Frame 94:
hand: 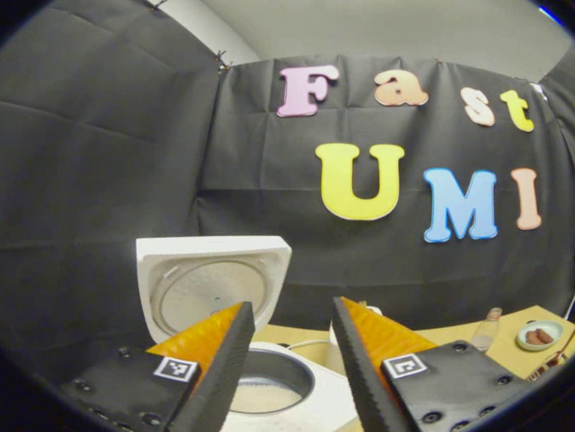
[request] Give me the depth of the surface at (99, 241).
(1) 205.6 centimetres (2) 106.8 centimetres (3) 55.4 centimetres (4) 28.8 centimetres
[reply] 3
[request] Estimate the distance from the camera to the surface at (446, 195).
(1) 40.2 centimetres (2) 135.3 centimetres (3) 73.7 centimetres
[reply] 3
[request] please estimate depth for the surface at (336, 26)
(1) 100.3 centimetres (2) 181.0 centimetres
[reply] 2
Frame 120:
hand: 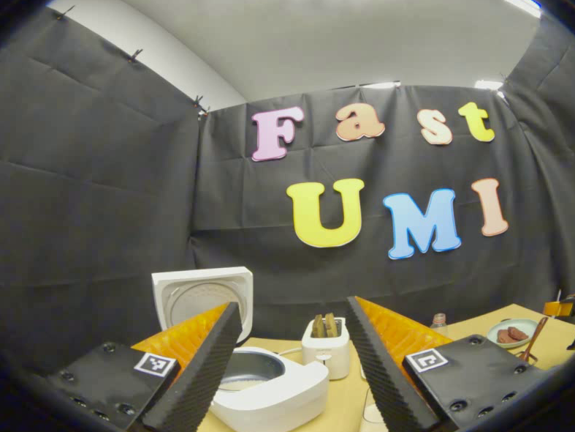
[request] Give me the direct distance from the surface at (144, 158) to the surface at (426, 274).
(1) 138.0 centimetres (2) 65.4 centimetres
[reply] 1
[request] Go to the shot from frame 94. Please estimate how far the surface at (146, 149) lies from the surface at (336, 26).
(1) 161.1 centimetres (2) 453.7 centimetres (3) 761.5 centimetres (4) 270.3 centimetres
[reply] 4
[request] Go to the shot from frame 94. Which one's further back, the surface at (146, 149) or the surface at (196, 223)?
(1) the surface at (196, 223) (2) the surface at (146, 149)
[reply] 1
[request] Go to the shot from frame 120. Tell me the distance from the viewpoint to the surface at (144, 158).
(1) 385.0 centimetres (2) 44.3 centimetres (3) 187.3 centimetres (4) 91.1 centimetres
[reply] 4
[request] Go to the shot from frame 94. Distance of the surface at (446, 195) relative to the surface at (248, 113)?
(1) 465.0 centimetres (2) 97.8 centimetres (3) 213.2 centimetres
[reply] 2
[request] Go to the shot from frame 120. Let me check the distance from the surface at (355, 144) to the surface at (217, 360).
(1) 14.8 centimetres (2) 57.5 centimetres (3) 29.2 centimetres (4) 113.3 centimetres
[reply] 4
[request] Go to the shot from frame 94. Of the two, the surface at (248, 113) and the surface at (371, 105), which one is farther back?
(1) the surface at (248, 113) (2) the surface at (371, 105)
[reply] 1
